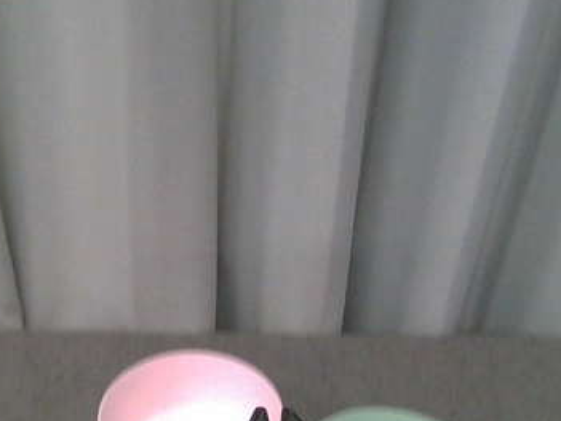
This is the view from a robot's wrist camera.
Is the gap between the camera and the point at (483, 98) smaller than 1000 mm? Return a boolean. True
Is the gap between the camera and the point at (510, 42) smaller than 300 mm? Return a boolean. False
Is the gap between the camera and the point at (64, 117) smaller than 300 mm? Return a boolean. False
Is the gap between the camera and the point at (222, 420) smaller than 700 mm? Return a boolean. True
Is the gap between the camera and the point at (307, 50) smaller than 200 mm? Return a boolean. False
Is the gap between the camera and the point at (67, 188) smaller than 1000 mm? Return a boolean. True
